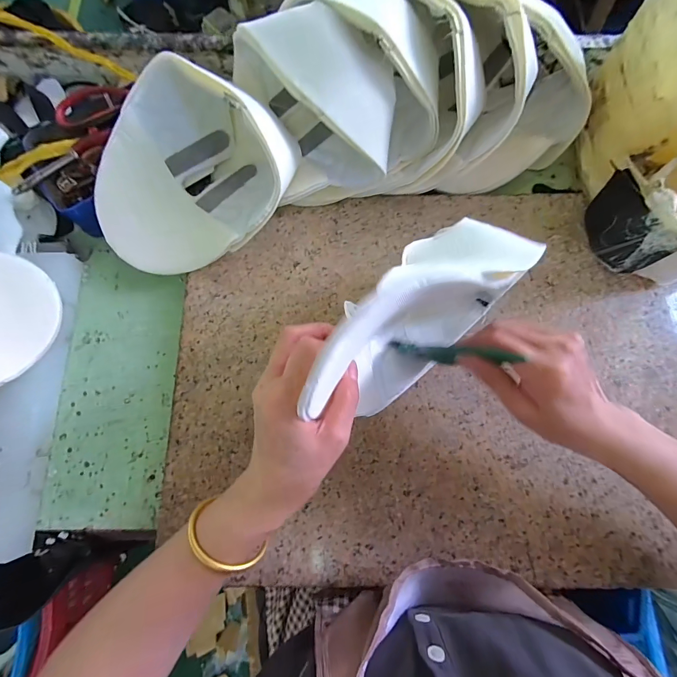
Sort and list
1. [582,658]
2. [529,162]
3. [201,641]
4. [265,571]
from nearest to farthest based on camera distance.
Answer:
1. [582,658]
2. [265,571]
3. [529,162]
4. [201,641]

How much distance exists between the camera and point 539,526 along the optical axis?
303 mm

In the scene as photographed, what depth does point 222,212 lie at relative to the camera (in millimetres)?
356

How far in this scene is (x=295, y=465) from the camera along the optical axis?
0.220m

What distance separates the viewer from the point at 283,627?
0.391 metres

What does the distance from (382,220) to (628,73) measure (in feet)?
0.906

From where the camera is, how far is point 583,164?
379mm

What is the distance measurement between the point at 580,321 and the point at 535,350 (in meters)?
0.166

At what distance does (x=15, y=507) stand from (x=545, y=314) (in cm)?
53.7

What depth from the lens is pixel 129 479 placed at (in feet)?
1.098

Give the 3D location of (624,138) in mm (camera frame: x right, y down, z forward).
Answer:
(281, -197, 335)

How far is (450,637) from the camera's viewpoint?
0.734ft

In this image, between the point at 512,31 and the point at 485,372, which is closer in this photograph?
the point at 485,372

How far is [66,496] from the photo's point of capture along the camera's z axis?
332 millimetres

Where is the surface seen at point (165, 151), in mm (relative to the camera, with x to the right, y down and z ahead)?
(-179, -194, 353)

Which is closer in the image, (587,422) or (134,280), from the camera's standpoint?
(587,422)

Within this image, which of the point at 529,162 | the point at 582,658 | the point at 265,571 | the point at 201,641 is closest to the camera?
the point at 582,658

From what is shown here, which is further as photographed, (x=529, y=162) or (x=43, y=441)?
(x=529, y=162)

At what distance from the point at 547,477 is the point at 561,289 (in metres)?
0.189

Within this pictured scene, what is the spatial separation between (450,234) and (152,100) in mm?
317

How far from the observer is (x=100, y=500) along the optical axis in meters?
0.333

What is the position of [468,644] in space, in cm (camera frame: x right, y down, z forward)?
(8.3, 19.4, 21.6)

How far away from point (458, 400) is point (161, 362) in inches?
12.27
